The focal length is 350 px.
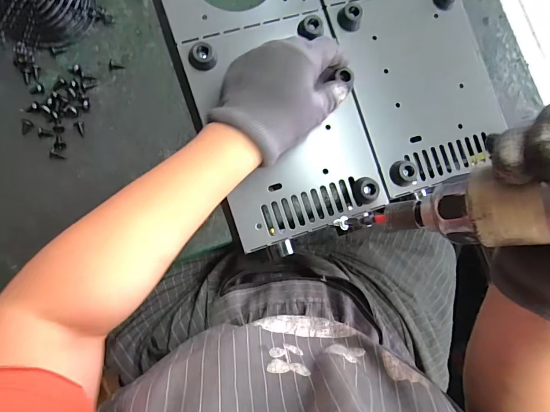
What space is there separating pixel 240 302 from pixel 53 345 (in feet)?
0.653

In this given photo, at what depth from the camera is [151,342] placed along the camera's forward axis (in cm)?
39.2

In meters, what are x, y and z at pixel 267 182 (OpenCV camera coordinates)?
(-0.007, -0.023, 0.329)

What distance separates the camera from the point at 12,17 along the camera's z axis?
315 millimetres

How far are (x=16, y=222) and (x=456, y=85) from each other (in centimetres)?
45.0

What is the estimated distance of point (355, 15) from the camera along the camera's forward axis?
350 mm

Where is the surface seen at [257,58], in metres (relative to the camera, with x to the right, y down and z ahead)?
(-0.014, -0.113, 0.268)

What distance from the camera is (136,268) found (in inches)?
9.76

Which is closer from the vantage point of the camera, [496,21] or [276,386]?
[276,386]

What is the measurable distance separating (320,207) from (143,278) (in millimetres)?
170

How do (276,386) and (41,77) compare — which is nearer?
(276,386)

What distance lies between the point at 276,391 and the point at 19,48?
369 mm

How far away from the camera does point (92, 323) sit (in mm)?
234

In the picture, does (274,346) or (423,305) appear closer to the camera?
(274,346)

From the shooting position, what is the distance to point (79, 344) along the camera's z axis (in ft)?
0.751

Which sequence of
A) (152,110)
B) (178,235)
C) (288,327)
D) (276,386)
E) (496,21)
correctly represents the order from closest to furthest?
(276,386)
(178,235)
(288,327)
(152,110)
(496,21)

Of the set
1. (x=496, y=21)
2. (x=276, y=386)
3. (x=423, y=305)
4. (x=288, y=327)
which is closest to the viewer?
(x=276, y=386)

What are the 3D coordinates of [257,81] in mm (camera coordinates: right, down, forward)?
(-13, -94, 264)

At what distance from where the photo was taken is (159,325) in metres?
0.404

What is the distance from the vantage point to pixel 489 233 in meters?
0.173

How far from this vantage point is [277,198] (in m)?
0.329

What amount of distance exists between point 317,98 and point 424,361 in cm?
36.6

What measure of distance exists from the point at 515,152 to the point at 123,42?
34.3 cm
